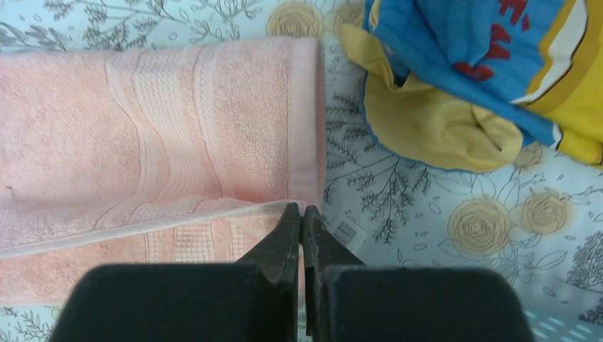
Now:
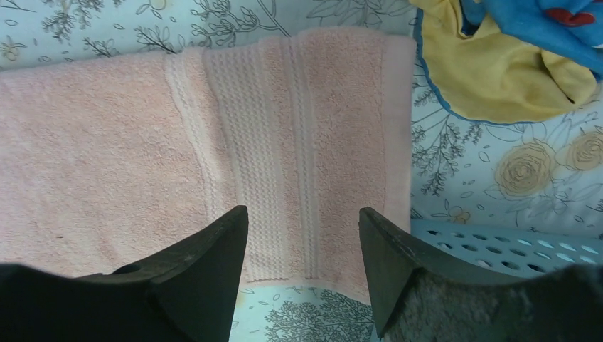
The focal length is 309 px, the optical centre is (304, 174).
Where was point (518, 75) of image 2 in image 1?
[457, 130]
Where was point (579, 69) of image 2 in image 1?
[504, 122]
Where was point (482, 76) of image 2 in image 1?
[423, 128]
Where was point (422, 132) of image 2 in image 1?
[372, 177]
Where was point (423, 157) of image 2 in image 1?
[373, 202]
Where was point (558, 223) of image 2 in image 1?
[526, 293]
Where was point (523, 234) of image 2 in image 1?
hidden
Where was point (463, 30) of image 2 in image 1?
[395, 83]
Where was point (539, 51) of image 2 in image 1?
[471, 108]
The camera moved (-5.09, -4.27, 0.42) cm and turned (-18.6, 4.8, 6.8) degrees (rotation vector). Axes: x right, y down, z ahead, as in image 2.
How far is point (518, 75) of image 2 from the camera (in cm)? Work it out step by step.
Match in image 1: (457, 130)
Lens distortion: small
With the camera's turn undone = (457, 130) rotated by (18.6, -4.8, -6.8) degrees = (428, 4)
Disparity in x = 428 - 518 = -90 px
Pixels from centre = 428 - 304 = 124 px
Depth = (focal length * move right - pixels from centre * move ahead) / disparity = (309 * (-5.09) - 124 * 0.42) / (-90) = (-1572.81 - 52.08) / (-90) = -1624.89 / (-90) = 18.1 cm
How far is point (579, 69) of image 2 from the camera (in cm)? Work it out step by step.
Match in image 1: (504, 122)
Lens distortion: small
With the camera's turn undone = (504, 122) rotated by (18.6, -4.8, -6.8) degrees = (477, -10)
Disparity in x = 477 - 579 = -102 px
Pixels from centre = 477 - 304 = 173 px
Depth = (focal length * move right - pixels from centre * move ahead) / disparity = (309 * (-5.09) - 173 * 0.42) / (-102) = (-1572.81 - 72.66) / (-102) = -1645.47 / (-102) = 16.1 cm
